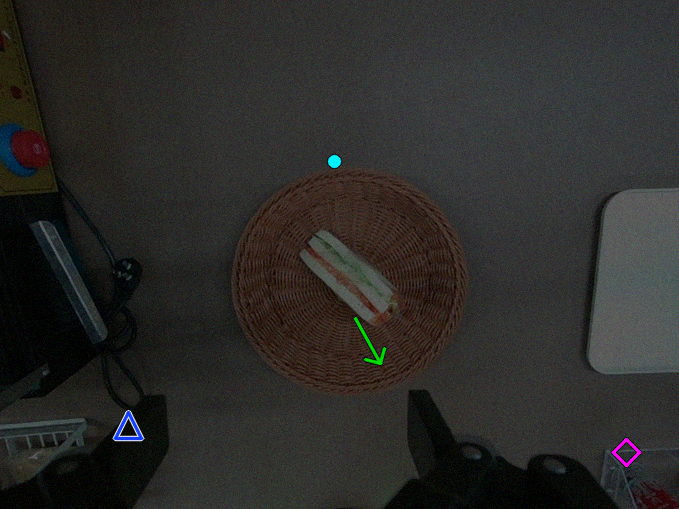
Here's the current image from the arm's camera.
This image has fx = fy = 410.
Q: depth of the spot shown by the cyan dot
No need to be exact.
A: 54cm
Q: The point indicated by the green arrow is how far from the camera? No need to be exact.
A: 56cm
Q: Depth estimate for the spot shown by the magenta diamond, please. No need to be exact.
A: 63cm
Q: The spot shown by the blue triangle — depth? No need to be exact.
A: 12cm
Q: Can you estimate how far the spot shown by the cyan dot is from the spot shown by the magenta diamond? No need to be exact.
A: 63cm
